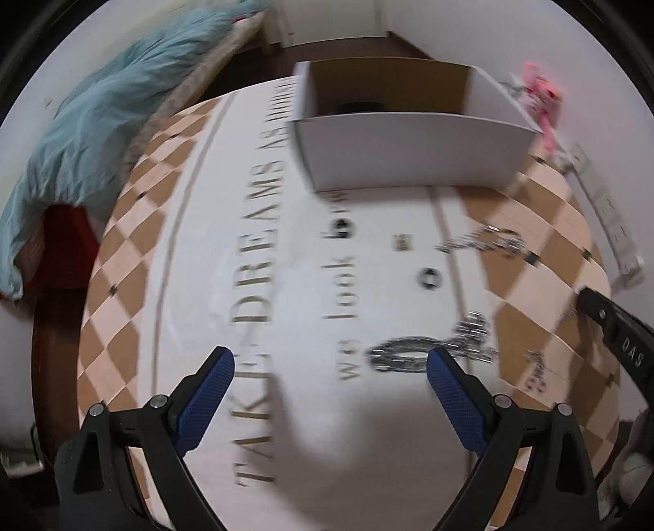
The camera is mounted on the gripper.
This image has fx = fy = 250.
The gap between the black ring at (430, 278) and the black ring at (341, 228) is 0.055 m.
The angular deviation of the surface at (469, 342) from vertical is 90°.
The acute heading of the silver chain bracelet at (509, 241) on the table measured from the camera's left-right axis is 4°.
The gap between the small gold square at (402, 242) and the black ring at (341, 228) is 0.031 m.
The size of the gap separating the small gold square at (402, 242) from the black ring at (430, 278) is 0.017 m.
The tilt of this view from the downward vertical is 25°.
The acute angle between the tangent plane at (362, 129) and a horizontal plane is 88°.
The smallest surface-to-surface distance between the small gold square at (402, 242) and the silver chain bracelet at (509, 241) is 0.018 m.
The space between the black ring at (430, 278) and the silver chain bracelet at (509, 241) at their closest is 0.016 m.
